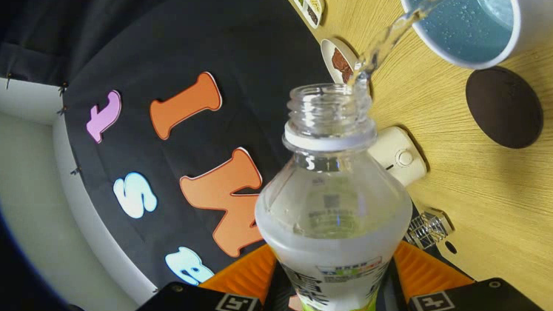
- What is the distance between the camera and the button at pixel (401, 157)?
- ~0.376 meters
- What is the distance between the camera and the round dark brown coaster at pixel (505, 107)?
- ~0.151 meters
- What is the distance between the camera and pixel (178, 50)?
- ~0.808 meters
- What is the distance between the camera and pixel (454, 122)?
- ~0.252 meters
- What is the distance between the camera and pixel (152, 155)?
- ~0.850 meters
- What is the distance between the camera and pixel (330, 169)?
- ~0.084 meters
